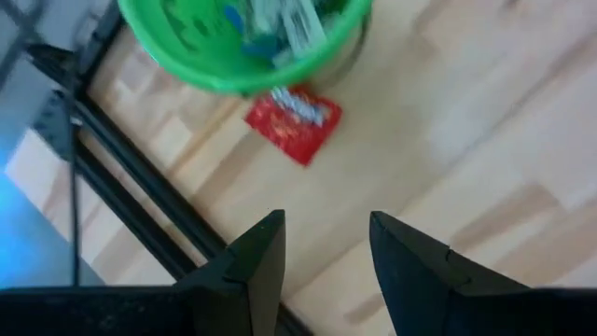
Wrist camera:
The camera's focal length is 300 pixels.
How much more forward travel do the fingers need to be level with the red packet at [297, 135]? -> 0.203 metres forward.
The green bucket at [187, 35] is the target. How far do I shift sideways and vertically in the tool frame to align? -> Aligning the claw with the green bucket at [187, 35] in the end effector's frame takes 0.094 metres to the left and 0.073 metres up.
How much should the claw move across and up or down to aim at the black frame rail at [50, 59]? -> It needs 0.295 metres to the left and 0.059 metres up.
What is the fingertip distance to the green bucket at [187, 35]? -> About 0.188 metres from the green bucket at [187, 35].
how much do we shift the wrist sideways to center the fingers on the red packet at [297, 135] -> For the red packet at [297, 135]: 0.015 metres to the left.
